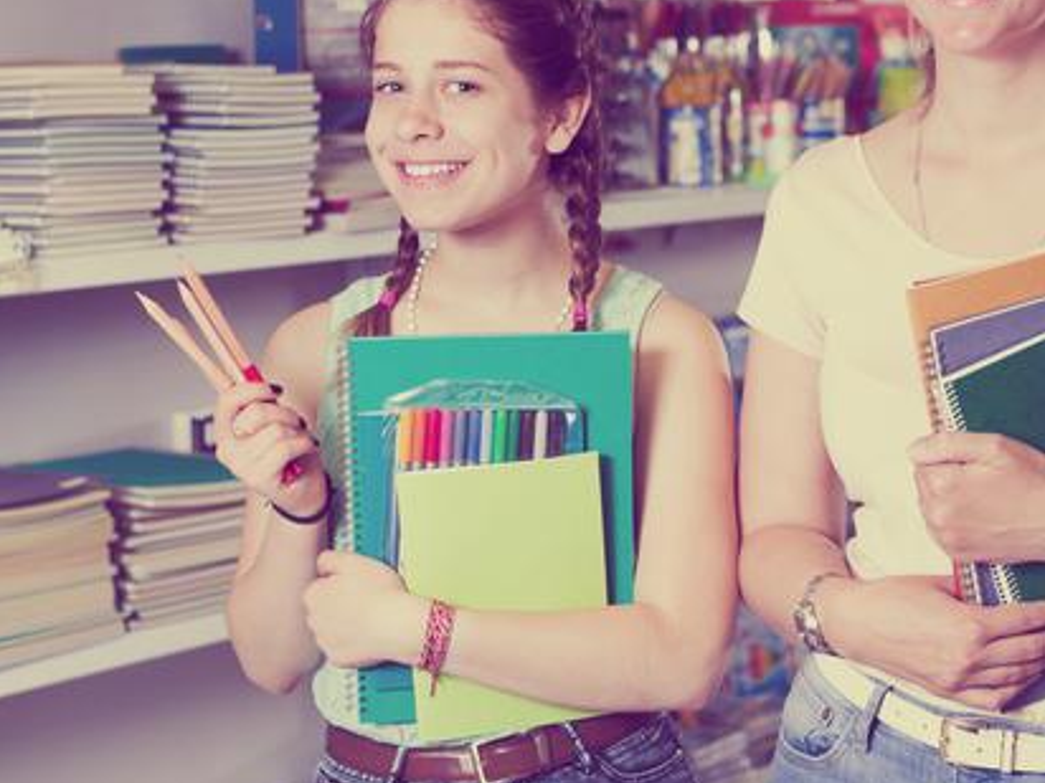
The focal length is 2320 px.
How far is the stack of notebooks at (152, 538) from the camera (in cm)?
265.6
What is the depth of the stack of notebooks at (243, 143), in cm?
267.0
